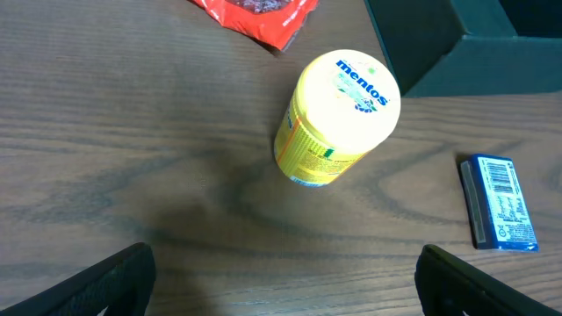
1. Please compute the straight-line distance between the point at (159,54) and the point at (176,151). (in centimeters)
8.8 cm.
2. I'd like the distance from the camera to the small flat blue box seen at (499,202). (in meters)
0.220 m.
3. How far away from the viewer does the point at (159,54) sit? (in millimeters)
233 mm.
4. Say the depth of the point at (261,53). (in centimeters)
25.5 cm.
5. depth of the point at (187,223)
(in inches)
7.5 in.
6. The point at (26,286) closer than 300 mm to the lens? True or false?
True.
